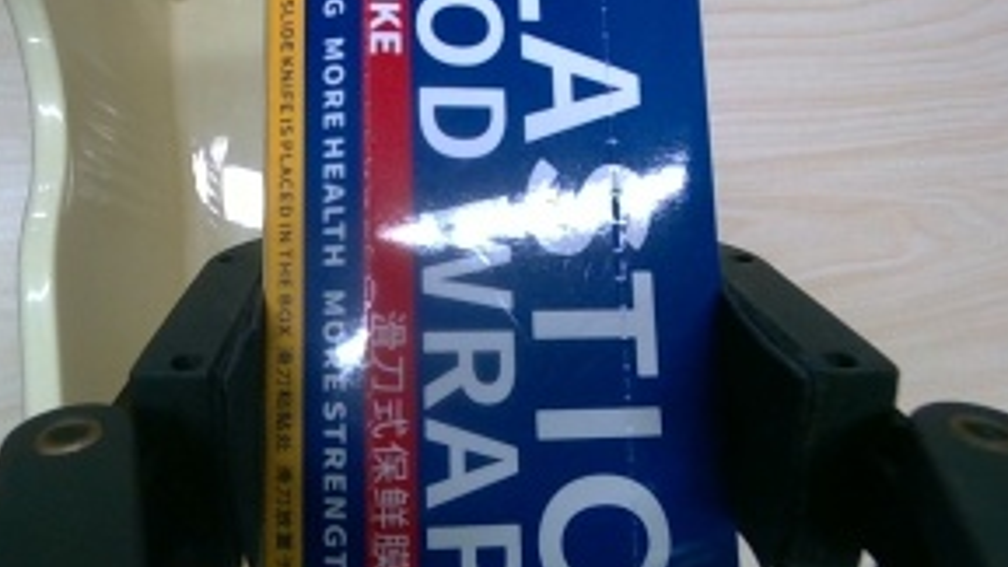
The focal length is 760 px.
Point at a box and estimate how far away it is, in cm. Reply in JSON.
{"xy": [502, 526], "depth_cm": 8.2}
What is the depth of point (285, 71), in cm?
9.0
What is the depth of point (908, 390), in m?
0.393
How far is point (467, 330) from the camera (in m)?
0.086
